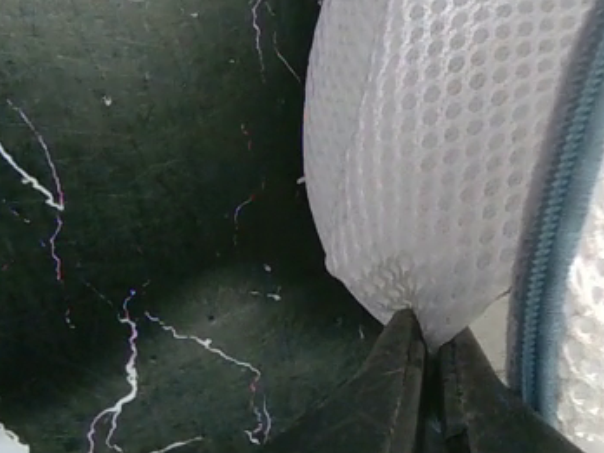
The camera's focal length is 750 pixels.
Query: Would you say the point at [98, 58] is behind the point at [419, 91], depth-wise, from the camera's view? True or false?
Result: True.
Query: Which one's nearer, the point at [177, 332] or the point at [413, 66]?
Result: The point at [413, 66].
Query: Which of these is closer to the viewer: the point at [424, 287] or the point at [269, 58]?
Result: The point at [424, 287].
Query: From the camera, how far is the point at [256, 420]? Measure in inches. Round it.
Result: About 8 inches.
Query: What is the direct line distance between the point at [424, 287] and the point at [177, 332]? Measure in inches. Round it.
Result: About 3 inches.
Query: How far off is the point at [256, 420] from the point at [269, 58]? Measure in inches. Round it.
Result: About 4 inches.
